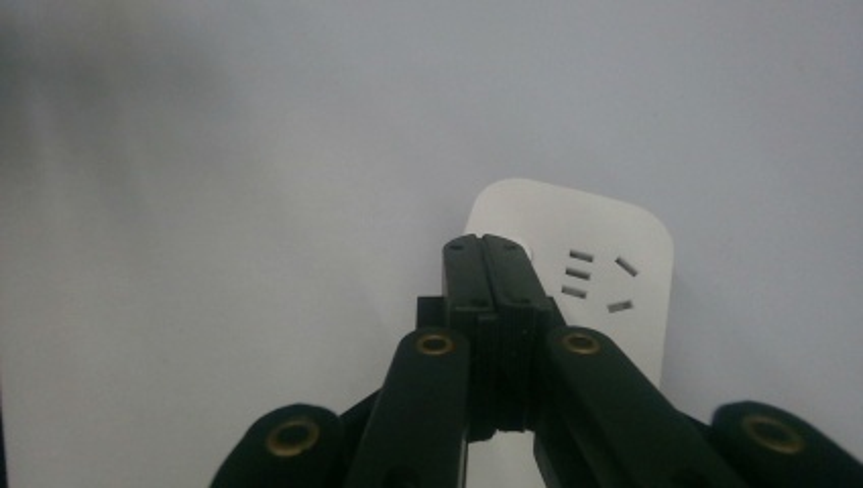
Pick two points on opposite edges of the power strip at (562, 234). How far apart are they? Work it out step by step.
Physical size ≈ 6.8 cm
Edge pixels: (492, 185), (666, 308)
Apparent size = √((666 − 492)² + (308 − 185)²) = 213 px
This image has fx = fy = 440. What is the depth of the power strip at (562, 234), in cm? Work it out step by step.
Distance from the camera = focal length × physical size / apparent size = 440 × 6.8 / 213 = 14.0 cm
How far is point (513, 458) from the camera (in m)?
0.11
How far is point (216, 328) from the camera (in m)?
0.17
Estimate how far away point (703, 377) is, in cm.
15.6
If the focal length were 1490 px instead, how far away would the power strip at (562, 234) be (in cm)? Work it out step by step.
Distance from the camera = focal length × physical size / apparent size = 1490 × 6.8 / 213 = 47.6 cm
